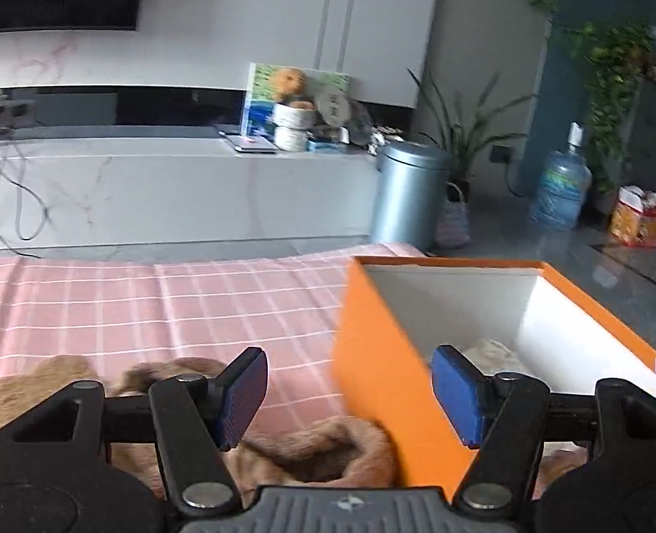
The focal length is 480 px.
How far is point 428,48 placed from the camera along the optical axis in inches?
72.91

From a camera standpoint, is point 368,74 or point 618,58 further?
point 618,58

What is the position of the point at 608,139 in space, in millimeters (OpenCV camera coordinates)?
(1566, -700, 2277)

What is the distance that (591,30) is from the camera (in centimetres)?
191.8

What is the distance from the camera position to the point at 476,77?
2005mm

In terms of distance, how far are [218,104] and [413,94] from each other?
32.32 inches

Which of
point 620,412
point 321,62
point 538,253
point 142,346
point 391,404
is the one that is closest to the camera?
point 620,412

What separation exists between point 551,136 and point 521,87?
376 mm

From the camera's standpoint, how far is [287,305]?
1.716 feet

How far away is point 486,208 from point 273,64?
130.8 cm

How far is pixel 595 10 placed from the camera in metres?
2.068

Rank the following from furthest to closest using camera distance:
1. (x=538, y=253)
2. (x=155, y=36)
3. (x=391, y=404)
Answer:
(x=538, y=253), (x=155, y=36), (x=391, y=404)

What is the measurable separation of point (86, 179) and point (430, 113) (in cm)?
142.7

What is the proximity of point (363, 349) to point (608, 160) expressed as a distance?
2592 millimetres

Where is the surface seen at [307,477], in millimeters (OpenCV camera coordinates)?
(-13, 129, 272)

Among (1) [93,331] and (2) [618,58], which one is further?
(2) [618,58]

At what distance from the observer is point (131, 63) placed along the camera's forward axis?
1.411 meters

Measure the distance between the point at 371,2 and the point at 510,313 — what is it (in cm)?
159.6

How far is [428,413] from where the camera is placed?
254mm

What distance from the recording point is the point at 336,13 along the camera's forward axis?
161.7 centimetres

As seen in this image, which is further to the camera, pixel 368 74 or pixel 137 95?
pixel 368 74

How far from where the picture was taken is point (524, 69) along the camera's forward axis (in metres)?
2.087

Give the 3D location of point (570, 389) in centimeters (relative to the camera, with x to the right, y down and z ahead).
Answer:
(22.7, 11.9, 40.0)
